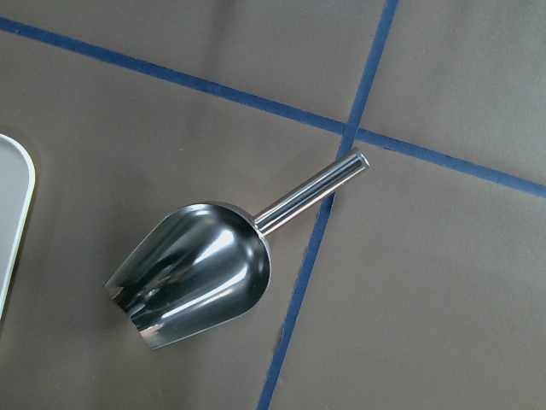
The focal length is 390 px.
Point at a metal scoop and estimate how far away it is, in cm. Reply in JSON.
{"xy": [198, 272], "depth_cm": 31.2}
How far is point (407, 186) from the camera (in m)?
0.34
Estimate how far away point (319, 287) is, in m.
0.35
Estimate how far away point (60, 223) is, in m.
0.34
